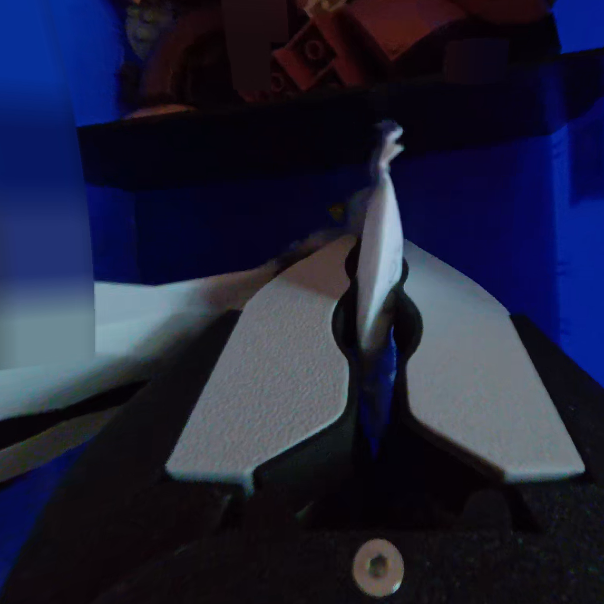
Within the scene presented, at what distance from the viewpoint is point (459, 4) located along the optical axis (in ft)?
0.461

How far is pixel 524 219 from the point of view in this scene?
15.8 cm

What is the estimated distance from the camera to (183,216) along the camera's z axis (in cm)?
20.3

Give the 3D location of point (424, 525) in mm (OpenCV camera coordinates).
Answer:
(47, 82, 157)

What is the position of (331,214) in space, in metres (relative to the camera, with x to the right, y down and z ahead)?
(0.014, -0.038, 0.179)

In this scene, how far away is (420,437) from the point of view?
0.223 ft

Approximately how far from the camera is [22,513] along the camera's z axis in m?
0.173

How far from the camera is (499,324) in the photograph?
8.5 centimetres

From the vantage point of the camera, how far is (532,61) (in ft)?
0.299

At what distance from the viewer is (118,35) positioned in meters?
0.201

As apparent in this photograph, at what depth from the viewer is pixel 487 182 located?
0.530 ft

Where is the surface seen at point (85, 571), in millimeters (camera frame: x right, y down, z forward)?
(-25, 32, 61)
